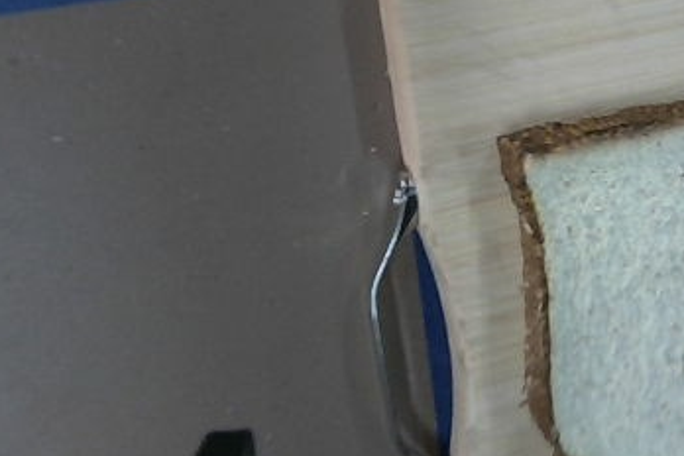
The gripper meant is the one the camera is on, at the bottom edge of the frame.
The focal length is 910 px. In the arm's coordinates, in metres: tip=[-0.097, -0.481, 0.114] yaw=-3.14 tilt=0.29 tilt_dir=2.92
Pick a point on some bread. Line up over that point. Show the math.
Bread: at (683, 225)
Where the gripper would land: (388, 254)
Offset right in the picture: about 0.084 m
Offset up in the picture: about 0.006 m
Picture right, in the arm's axes = (cos(yaw), sin(yaw)) = (cos(-3.14), sin(-3.14)) = (-1.000, -0.002)
Picture up, in the arm's axes = (-sin(yaw), cos(yaw)) = (0.002, -1.000)
Move = offset right * picture right + offset up * picture up = 0.084 * (-1.000, -0.002) + 0.006 * (0.002, -1.000) = (-0.084, -0.006) m
New position = tip + move = (-0.097, -0.481) + (-0.084, -0.006) = (-0.181, -0.487) m
Length of the move = sqrt((-0.084)^2 + (-0.006)^2) = 0.084 m
Already lined up (within 0.02 m)? 0.084 >= 0.02, so no
